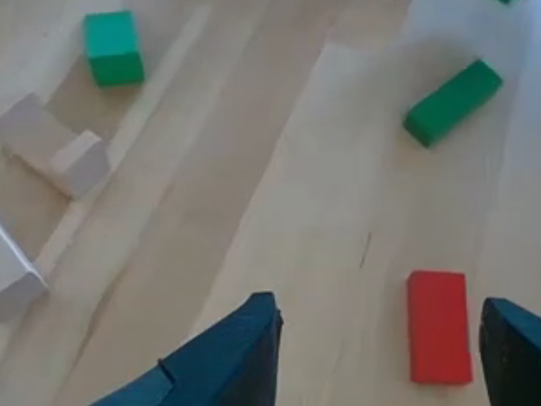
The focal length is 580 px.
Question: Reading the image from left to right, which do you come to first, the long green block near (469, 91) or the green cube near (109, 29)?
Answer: The green cube

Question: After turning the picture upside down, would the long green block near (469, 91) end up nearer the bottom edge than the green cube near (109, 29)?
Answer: No

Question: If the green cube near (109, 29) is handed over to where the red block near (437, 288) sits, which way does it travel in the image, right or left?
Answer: Right

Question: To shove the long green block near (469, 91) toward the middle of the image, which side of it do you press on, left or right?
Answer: Right

